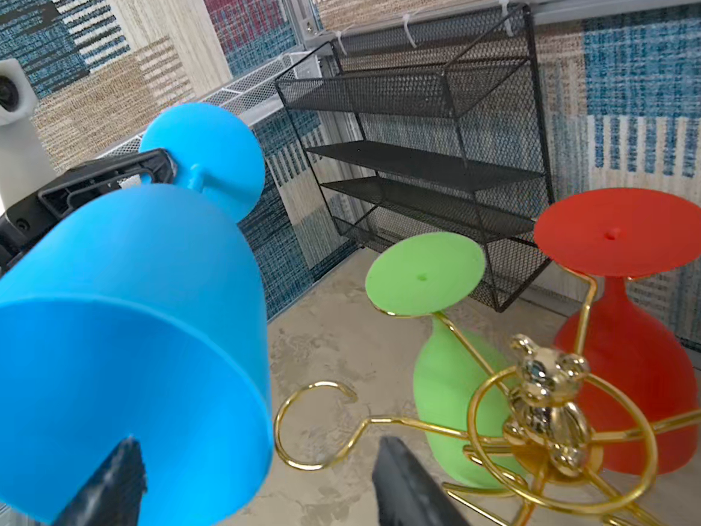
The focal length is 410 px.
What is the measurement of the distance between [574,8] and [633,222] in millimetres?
231

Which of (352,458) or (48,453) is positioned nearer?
(48,453)

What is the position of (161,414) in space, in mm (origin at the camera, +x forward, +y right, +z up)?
(129, -64, -48)

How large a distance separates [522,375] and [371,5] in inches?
22.57

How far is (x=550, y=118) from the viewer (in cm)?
53.6

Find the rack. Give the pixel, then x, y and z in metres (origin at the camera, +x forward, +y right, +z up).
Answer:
[312, 426], at (0.586, -0.059, -0.212)

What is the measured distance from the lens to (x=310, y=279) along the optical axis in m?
0.91

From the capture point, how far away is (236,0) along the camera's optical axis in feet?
2.06

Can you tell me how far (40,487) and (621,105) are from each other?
0.56m

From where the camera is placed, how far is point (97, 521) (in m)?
0.07

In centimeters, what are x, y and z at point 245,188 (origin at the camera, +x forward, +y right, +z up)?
(22.8, -6.2, 4.1)

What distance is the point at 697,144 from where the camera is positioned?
458 mm

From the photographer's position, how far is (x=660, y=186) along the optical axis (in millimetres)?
504

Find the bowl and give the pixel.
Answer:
(114, 327)

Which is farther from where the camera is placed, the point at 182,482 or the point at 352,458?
the point at 352,458

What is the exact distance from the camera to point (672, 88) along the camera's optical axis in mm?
442

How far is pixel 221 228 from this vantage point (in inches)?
4.78

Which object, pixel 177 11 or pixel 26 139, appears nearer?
pixel 26 139

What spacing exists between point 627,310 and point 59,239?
317 mm

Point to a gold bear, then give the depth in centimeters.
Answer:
(544, 408), 19.3 centimeters
